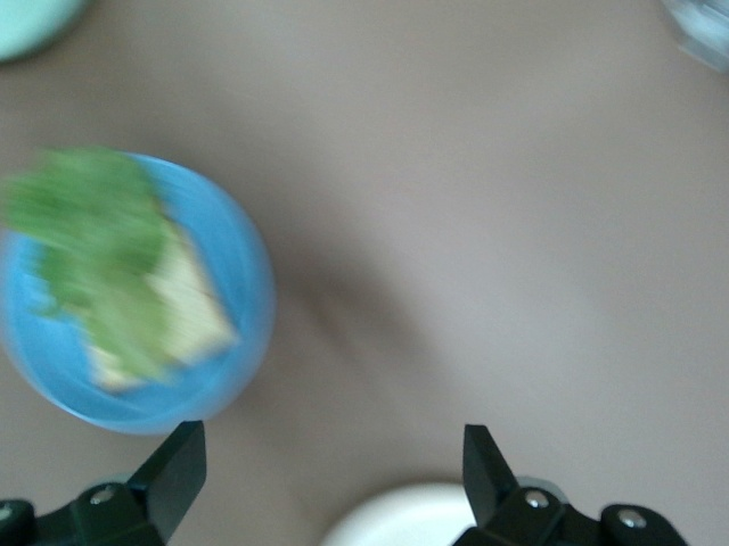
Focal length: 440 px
Query: When packing items in order from the camera's right side to its left side, would the gripper be packed after the lettuce leaf located at [89, 205]?
Result: No.
Query: Seen through the back of a slide of this image, which side holds the blue plate located at [47, 346], left or right?
Result: Right.
